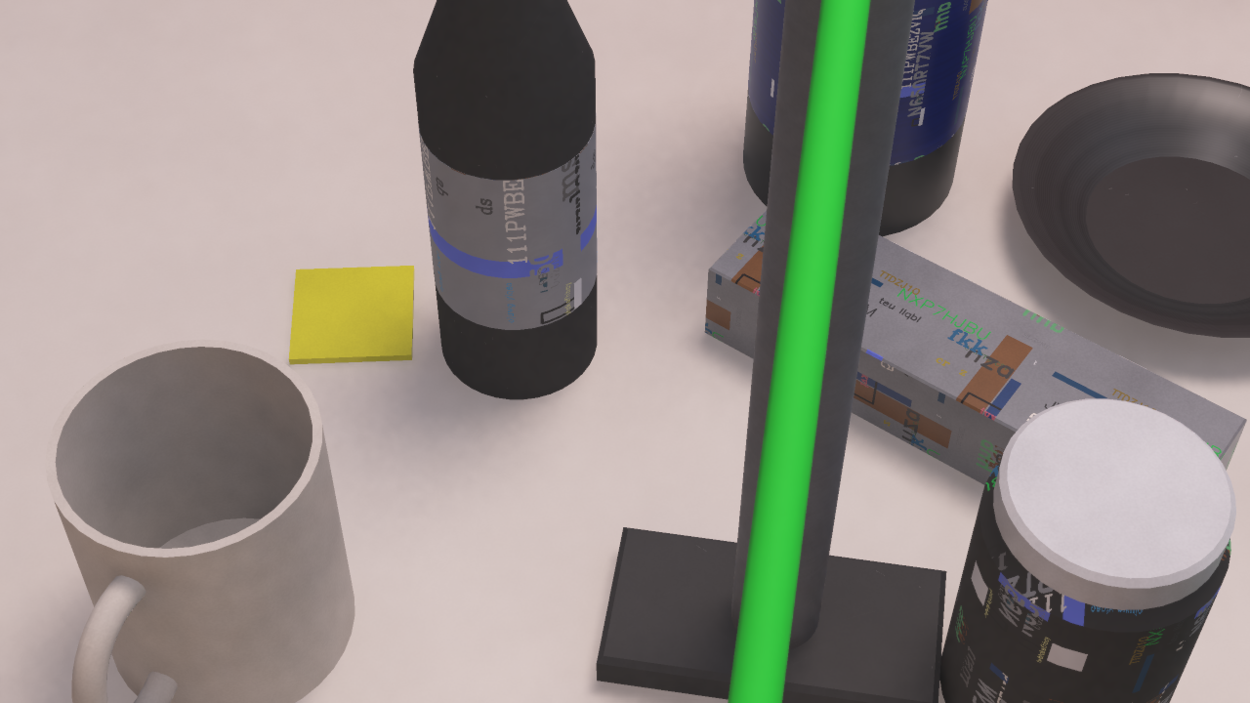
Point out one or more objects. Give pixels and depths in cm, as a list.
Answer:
- tile (353, 314): 73.9 cm

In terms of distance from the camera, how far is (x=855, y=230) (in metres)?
0.480

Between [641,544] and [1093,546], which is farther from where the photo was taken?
[641,544]

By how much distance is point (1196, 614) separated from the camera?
547 millimetres

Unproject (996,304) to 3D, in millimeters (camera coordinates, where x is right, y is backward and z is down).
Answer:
(136, -699, -17)

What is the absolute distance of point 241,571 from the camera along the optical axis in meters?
0.568

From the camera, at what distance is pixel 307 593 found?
1.969 feet

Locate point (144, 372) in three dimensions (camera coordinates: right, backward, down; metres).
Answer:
(-0.152, -0.607, 0.007)

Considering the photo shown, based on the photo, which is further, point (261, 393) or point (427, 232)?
point (427, 232)

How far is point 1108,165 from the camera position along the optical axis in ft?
2.598

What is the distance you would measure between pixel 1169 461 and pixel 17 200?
1.558 ft

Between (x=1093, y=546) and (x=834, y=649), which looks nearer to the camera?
(x=1093, y=546)

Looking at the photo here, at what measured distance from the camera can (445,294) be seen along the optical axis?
0.690 metres

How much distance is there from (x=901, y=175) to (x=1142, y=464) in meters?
0.223

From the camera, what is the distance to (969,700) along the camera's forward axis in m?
0.606

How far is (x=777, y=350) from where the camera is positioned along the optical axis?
310 mm

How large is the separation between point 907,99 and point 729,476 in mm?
157

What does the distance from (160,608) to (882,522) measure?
10.03 inches
